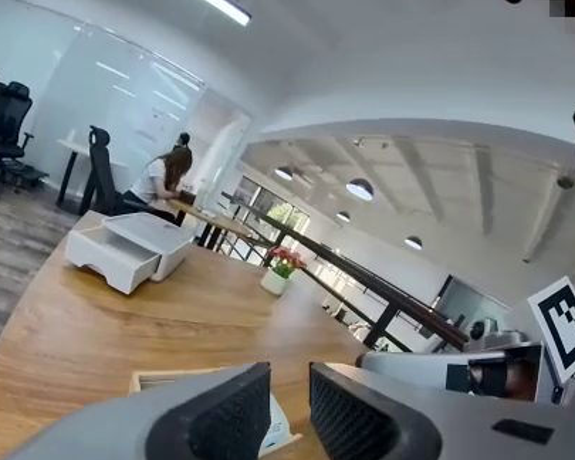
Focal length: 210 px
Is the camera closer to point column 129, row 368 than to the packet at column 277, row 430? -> nope
